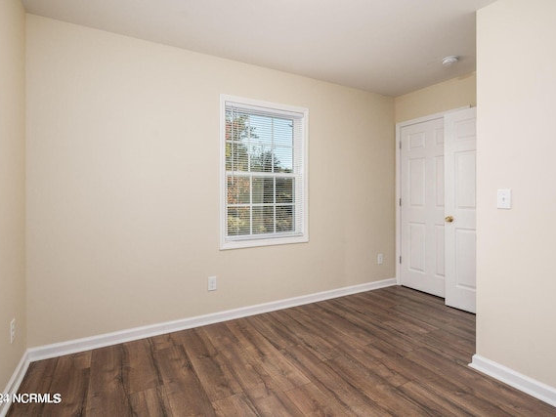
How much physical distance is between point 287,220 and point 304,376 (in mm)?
1708

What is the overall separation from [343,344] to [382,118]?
2897 mm

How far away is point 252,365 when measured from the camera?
86.6 inches

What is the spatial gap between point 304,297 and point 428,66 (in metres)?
2.77

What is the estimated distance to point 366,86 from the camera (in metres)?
3.73

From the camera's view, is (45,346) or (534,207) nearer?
(534,207)

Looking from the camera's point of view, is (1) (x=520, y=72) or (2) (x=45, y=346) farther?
(2) (x=45, y=346)

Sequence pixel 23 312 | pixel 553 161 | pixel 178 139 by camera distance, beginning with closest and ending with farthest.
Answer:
1. pixel 553 161
2. pixel 23 312
3. pixel 178 139

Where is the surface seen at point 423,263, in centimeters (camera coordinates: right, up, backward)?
(183, -69, -383)

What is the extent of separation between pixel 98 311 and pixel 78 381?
1.90 ft

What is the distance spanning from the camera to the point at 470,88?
328cm

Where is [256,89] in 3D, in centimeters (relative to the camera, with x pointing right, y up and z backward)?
(-21, 121, -315)

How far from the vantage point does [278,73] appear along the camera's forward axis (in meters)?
3.28

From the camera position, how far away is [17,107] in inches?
81.9

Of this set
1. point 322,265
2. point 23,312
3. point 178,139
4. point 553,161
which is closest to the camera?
point 553,161

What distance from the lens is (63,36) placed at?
237cm

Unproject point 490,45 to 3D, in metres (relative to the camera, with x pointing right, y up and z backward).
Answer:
(1.42, 1.09, -2.04)

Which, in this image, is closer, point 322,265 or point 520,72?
point 520,72

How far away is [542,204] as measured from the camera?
5.90 ft

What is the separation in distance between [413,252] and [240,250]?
231 cm

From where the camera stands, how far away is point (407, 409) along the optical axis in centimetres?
171

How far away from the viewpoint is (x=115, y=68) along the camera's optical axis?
8.35 ft

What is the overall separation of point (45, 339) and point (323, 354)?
2074 mm
